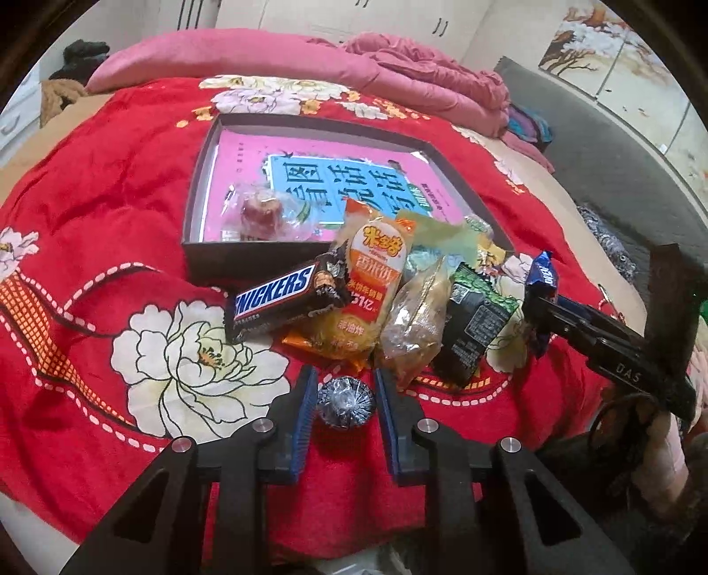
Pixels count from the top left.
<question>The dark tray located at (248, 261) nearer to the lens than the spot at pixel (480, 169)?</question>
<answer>Yes.</answer>
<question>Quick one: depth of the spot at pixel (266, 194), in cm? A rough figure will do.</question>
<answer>17cm.</answer>
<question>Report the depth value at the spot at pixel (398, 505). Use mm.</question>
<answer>128mm.</answer>
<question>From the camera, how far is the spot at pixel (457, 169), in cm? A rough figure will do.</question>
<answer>38cm.</answer>
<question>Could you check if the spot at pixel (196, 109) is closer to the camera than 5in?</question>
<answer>No.</answer>
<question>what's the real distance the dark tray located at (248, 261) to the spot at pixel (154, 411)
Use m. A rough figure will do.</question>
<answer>0.10m.</answer>
